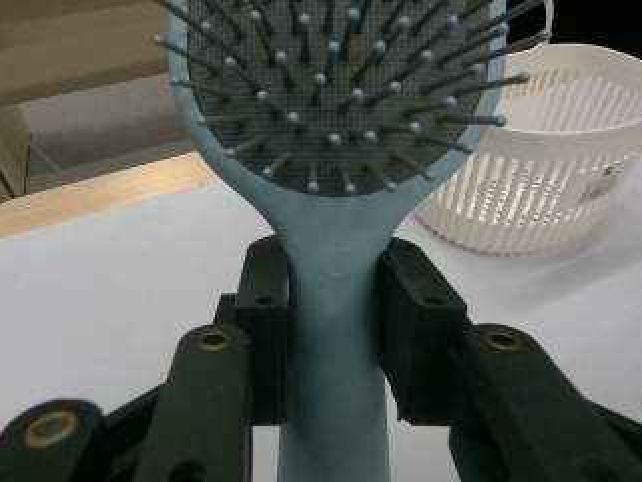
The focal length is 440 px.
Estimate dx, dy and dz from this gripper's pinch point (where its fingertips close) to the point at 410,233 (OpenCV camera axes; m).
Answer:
(0.063, -0.012, 0.219)

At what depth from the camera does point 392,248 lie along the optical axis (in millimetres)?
98

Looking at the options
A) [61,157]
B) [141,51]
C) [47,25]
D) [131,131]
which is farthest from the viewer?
[131,131]

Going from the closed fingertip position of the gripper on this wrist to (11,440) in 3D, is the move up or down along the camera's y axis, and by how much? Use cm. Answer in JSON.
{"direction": "down", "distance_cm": 1.8}

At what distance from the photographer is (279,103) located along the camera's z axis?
83 mm

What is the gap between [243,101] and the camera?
8.3 cm

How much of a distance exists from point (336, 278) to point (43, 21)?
162.8 centimetres

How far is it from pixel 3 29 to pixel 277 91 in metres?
1.63

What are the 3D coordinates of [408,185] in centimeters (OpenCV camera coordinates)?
(1.7, -1.1, 8.8)

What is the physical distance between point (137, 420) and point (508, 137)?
23.8 centimetres

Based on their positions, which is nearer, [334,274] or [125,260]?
[334,274]

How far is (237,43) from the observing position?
0.266 ft

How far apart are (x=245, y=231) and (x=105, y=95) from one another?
2306 mm

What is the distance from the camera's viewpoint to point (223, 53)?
81 mm

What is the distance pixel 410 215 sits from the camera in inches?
13.64

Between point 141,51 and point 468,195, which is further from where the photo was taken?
point 141,51

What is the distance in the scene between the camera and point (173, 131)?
191.5cm

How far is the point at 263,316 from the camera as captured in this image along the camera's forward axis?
0.246 ft

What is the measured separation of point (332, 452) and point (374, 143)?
0.07 metres

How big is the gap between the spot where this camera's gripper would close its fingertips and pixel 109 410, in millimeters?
180

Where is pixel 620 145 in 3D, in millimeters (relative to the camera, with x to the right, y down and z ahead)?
(168, -54, 253)

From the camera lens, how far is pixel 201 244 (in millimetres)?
327

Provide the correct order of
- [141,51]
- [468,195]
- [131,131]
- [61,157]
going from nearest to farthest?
[468,195], [141,51], [61,157], [131,131]

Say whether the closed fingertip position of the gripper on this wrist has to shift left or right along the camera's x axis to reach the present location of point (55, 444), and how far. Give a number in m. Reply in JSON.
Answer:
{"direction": "left", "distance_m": 0.036}

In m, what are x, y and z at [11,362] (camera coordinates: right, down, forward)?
(-0.185, 0.073, 0.247)

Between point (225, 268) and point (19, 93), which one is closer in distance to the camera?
point (225, 268)

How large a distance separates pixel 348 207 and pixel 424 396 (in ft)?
0.12
